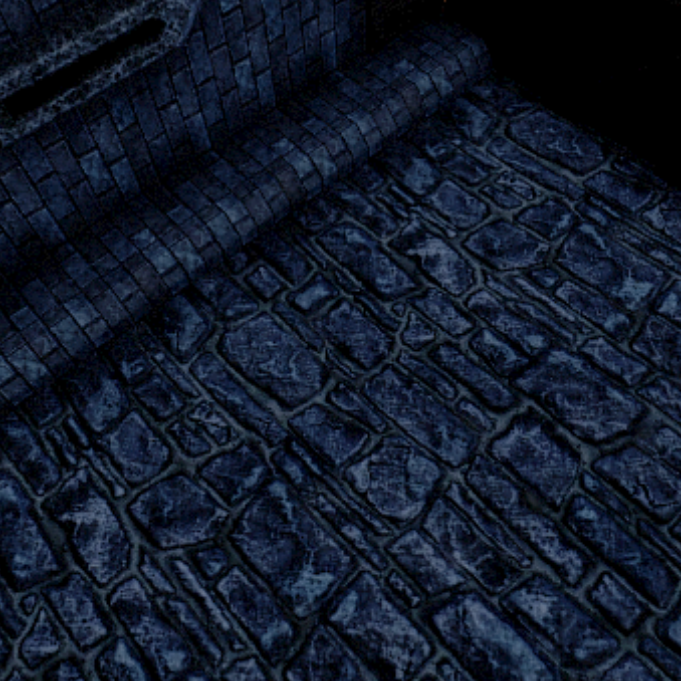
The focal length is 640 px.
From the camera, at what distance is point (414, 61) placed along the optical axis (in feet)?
20.8

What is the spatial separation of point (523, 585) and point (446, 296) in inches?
90.7

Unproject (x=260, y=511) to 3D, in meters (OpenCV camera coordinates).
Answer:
(-0.57, 1.20, 4.44)

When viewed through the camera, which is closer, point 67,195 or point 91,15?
point 91,15

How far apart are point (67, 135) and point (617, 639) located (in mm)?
5071

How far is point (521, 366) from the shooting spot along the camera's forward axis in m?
4.95

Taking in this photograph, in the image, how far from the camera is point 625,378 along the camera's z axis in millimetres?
4865

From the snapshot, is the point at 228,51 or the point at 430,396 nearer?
the point at 430,396

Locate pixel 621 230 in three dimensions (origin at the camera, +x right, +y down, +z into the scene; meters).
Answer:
(2.39, -0.93, 5.59)

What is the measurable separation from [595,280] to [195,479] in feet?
11.6

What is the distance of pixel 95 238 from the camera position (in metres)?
5.35

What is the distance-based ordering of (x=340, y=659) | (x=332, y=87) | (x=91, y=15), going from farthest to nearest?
(x=332, y=87) → (x=91, y=15) → (x=340, y=659)

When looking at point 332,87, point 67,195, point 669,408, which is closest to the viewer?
point 669,408

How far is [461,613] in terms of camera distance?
4047 mm

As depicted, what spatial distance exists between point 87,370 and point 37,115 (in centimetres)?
190

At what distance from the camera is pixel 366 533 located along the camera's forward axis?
171 inches

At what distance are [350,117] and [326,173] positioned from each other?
61 cm

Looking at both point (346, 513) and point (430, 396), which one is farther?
point (430, 396)

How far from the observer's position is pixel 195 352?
514 cm

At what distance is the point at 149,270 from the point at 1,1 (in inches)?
79.6

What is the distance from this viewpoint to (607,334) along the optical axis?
5.07 metres

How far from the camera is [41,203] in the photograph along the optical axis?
4942 millimetres

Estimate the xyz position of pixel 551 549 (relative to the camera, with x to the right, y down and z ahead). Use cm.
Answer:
(140, 139, 424)
